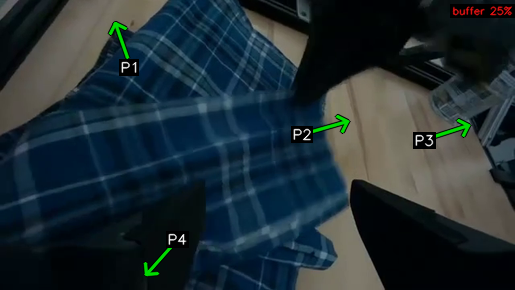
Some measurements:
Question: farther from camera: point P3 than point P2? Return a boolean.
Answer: True

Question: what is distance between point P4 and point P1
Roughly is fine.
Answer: 0.32 metres.

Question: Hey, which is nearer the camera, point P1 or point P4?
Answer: Point P4.

